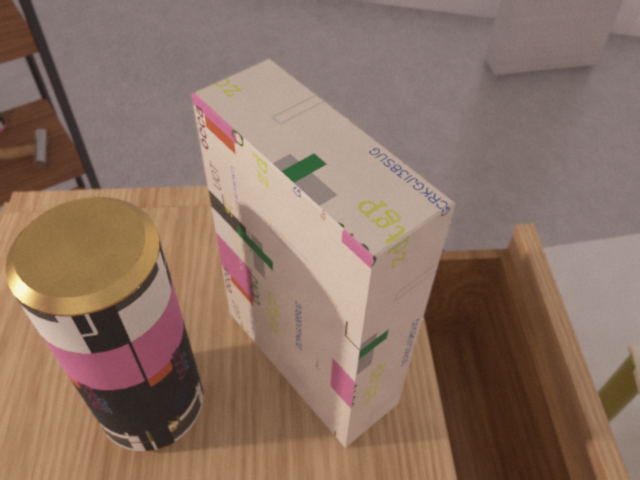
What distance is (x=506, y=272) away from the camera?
0.434 m

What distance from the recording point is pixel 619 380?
0.556 meters

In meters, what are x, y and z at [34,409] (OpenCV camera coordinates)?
(-0.148, 0.088, 0.315)

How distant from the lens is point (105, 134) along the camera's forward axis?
194.1 centimetres

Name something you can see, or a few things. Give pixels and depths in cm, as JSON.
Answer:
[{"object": "can", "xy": [110, 317], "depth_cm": 20.8}]

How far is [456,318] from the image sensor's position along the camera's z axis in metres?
0.506

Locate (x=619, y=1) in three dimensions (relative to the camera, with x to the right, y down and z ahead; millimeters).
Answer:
(1002, -798, 2036)

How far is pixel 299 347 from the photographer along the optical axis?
0.283 metres

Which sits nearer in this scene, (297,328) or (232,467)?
(297,328)

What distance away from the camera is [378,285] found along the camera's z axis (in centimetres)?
20.0

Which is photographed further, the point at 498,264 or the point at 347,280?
the point at 498,264

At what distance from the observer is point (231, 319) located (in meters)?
0.352

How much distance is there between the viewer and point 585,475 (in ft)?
1.127

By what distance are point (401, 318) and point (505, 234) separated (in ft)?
5.110

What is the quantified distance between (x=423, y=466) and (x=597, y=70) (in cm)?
226.1

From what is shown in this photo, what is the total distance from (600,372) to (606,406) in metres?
0.130
